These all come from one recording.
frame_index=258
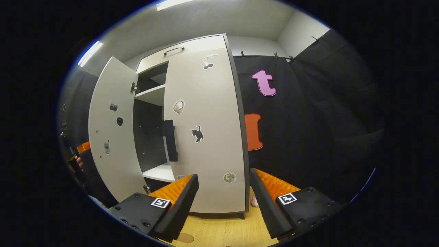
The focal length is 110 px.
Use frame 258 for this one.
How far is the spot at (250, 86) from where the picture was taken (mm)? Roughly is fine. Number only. 836
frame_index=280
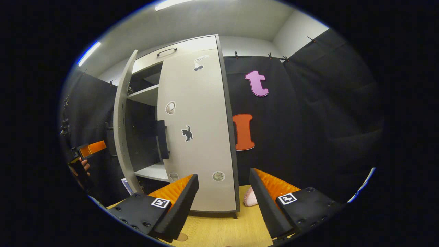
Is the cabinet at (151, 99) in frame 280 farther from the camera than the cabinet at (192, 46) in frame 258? Yes.
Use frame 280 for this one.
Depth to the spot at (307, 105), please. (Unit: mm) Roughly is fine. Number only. 711
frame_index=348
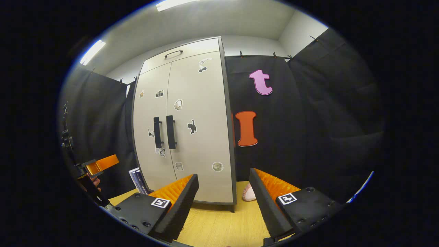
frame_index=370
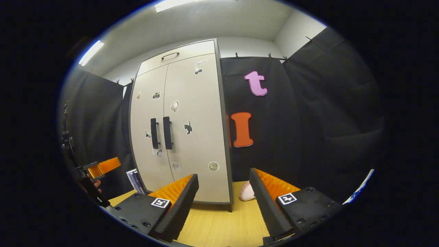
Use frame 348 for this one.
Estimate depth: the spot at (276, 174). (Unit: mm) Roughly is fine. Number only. 840
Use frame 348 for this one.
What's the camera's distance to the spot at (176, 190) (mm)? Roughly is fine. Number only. 94
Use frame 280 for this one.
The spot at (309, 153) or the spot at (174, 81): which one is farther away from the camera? spot at (309, 153)
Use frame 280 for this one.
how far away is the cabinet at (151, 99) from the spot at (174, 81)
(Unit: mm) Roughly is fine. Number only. 299
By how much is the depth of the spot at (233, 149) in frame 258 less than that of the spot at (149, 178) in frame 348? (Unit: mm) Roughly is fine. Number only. 126
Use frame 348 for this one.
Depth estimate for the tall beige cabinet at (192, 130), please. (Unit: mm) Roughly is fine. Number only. 412
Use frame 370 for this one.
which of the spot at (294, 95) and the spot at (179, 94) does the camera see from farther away spot at (294, 95)
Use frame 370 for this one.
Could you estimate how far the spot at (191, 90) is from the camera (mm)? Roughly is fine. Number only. 425
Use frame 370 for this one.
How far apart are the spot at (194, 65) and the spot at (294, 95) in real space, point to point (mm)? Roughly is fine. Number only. 940
